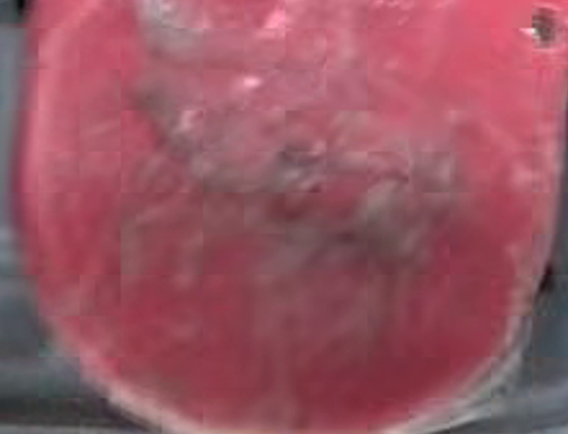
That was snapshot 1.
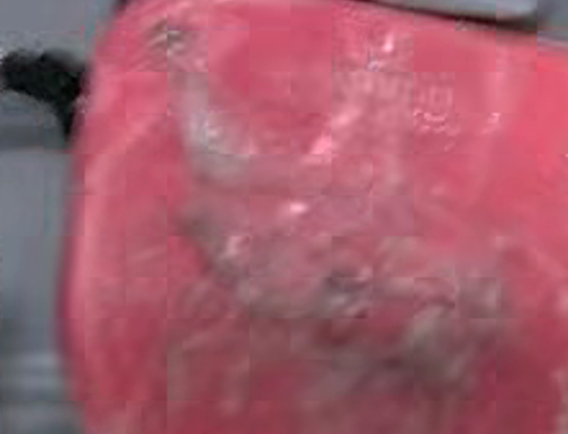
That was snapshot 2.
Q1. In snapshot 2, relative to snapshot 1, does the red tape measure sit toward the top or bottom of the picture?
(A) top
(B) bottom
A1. B

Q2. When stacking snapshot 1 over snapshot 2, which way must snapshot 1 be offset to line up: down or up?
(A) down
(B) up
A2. A

